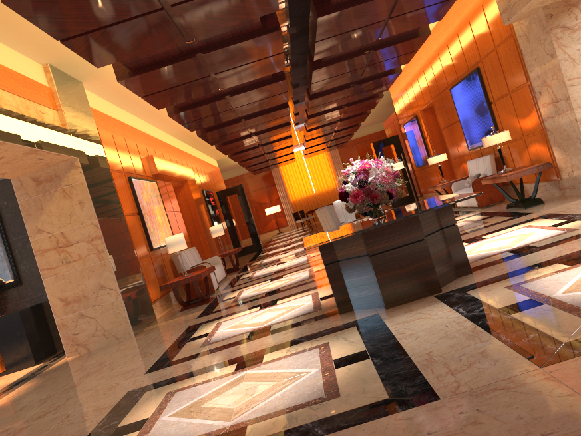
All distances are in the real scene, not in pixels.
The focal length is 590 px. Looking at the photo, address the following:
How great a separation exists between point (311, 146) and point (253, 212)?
9.89 m

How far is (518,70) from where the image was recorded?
9.37m

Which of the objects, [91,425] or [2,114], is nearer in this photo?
[91,425]

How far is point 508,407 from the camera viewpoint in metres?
2.55

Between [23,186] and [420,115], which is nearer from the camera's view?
[23,186]

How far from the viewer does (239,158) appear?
20244mm

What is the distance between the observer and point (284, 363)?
448 centimetres

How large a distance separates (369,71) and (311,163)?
2086cm

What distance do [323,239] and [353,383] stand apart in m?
1.95

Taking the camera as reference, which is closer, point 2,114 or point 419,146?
point 2,114

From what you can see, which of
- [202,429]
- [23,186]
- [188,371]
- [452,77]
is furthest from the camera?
[452,77]

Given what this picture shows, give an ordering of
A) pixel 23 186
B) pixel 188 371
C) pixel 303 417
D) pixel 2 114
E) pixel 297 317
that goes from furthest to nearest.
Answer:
pixel 23 186 > pixel 2 114 > pixel 297 317 > pixel 188 371 > pixel 303 417

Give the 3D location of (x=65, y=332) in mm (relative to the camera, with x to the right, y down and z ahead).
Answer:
(-3272, 1664, 8635)

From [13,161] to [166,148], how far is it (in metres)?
8.29

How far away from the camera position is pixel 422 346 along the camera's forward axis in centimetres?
381

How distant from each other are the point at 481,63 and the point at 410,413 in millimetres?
9335

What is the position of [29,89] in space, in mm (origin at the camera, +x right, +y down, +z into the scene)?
(-3441, -1695, 7769)

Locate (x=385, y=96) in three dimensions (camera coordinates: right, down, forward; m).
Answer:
(3.73, -4.75, 23.02)

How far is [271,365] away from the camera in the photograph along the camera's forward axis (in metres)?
4.53

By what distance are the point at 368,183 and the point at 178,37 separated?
2710 millimetres

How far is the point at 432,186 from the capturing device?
1392 cm

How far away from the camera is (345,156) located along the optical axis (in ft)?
107

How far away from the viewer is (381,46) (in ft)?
33.5
